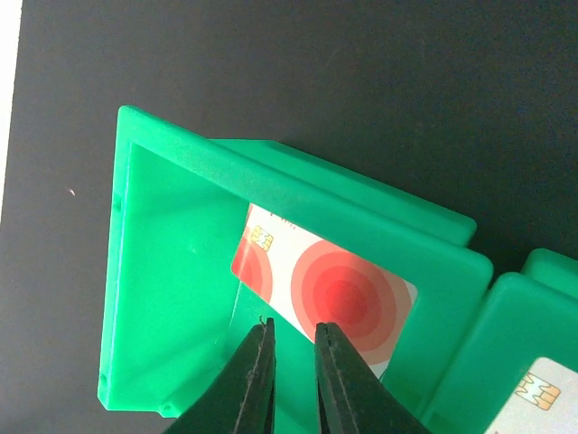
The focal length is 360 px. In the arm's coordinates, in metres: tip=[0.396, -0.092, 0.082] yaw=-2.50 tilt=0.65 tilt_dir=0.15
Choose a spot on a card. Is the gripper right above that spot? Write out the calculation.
Card: at (310, 279)
Going straight down, the gripper lands at: (369, 284)
Offset right in the image ≈ -0.027 m
Offset up in the image ≈ -0.003 m
Image right, in the arm's axes = (cos(yaw), sin(yaw)) = (cos(-2.50), sin(-2.50)) = (-0.801, -0.598)
Image up, in the arm's axes = (-sin(yaw), cos(yaw)) = (0.598, -0.801)
Move = offset right · image right + offset up · image up = -0.027 · (-0.801, -0.598) + (-0.003) · (0.598, -0.801) = (0.020, 0.019) m
Goal = tip + move = (0.396, -0.092) + (0.020, 0.019) = (0.416, -0.073) m
Distance to move = √(0.020² + 0.019²) = 0.028 m
Lined up (within 0.02 m)? 0.028 ≥ 0.02, so no
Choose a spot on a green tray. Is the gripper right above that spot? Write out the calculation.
Green tray: at (179, 312)
Going straight down, the gripper lands at: (369, 284)
Offset right in the image ≈ -0.090 m
Offset up in the image ≈ -0.025 m
Image right, in the arm's axes = (cos(yaw), sin(yaw)) = (cos(-2.50), sin(-2.50)) = (-0.801, -0.598)
Image up, in the arm's axes = (-sin(yaw), cos(yaw)) = (0.598, -0.801)
Move = offset right · image right + offset up · image up = -0.090 · (-0.801, -0.598) + (-0.025) · (0.598, -0.801) = (0.057, 0.074) m
Goal = tip + move = (0.396, -0.092) + (0.057, 0.074) = (0.453, -0.018) m
Distance to move = √(0.057² + 0.074²) = 0.093 m
Lined up (within 0.02 m)? 0.093 ≥ 0.02, so no
